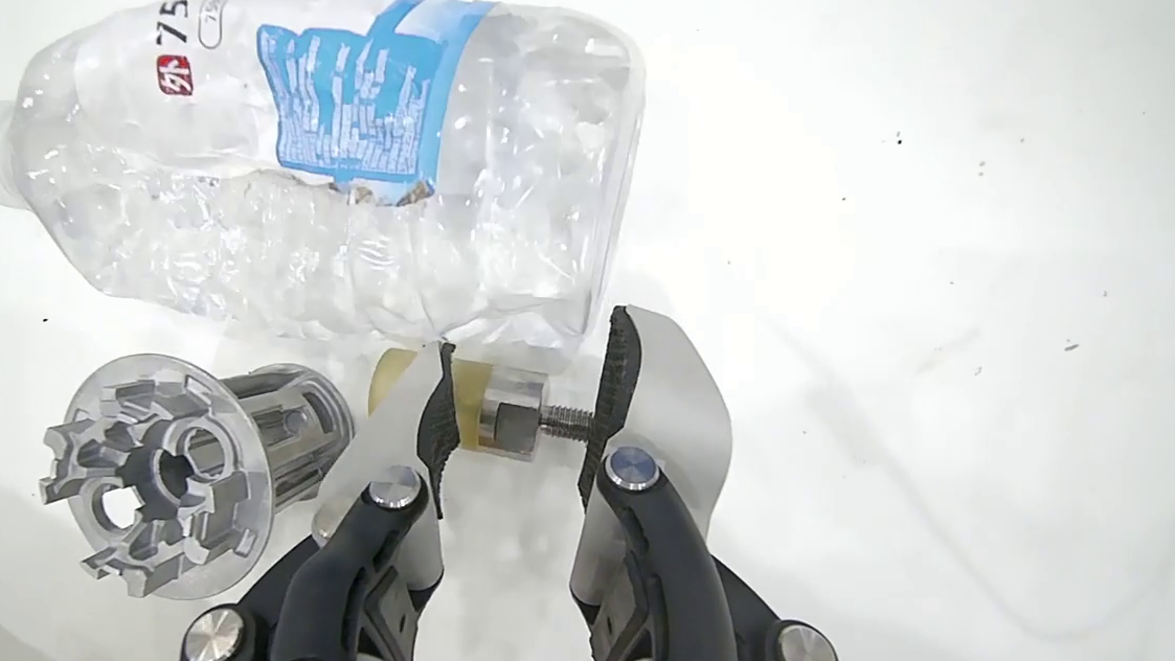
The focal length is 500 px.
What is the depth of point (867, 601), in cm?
13.5
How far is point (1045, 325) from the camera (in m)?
0.12
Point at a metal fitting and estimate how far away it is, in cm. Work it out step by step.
Pixel: (202, 456)
Edges: (90, 376), (270, 528)
Size in pixels = √((270 - 90)² + (528 - 376)²) = 236 px
Real size ≈ 5.1 cm
Distance = focal length · real size / size in pixels = 500 · 5.1 / 236 = 10.8 cm
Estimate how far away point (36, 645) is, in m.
0.19
